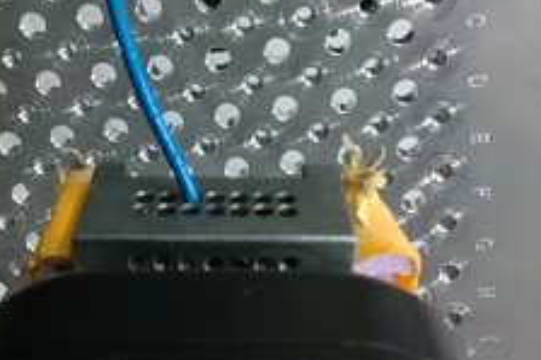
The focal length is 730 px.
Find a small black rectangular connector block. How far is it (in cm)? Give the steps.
Position in the image: (266, 223)
Endpoints: (83, 217), (349, 219)
Span in pixels = √((349 − 83)² + (219 − 217)²) = 266 px
Physical span ≈ 4.0 cm
Depth = focal length × physical span / span in pixels = 730 × 4.0 / 266 = 11.0 cm
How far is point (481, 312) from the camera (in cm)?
29.2
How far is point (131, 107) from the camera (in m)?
0.26
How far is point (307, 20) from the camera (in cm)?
25.6
